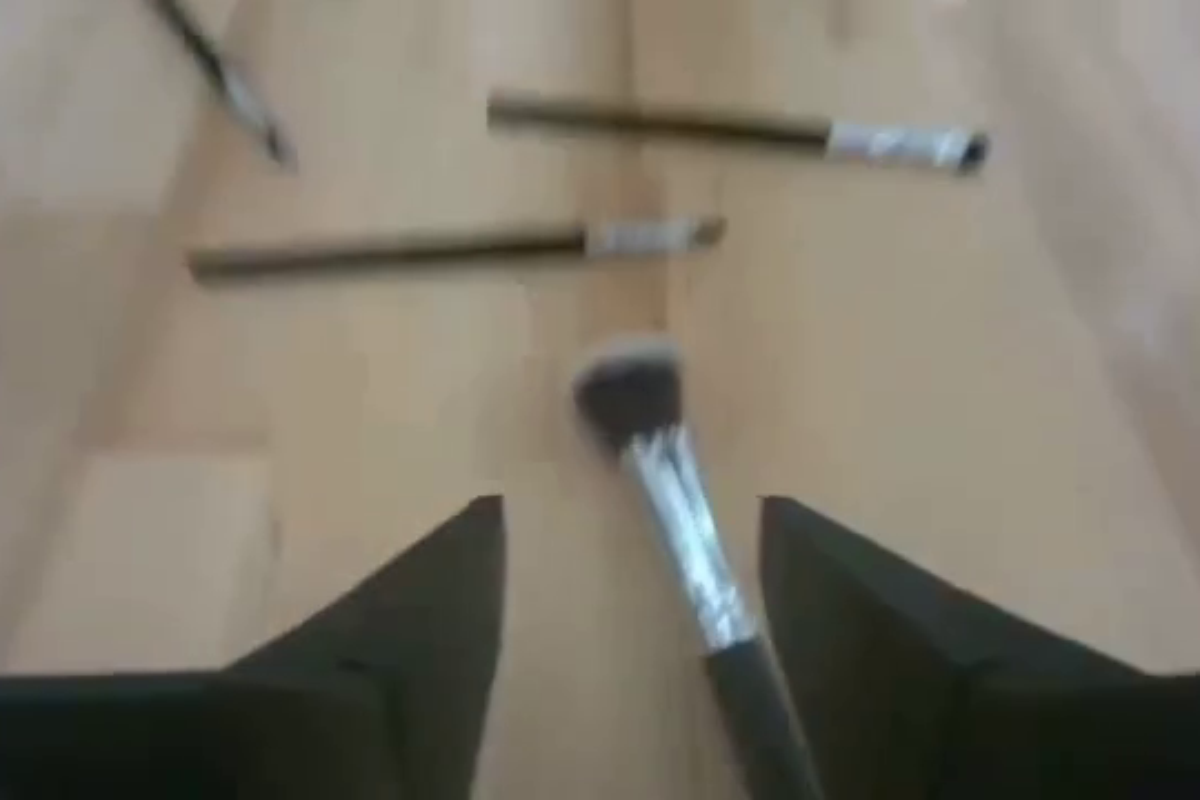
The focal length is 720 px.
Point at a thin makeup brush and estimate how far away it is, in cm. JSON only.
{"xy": [636, 236], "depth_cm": 19.8}
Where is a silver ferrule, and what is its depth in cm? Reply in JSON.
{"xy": [661, 463], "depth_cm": 16.2}
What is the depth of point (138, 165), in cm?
20.8
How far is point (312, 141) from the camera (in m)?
0.21
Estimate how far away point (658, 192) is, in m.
0.21
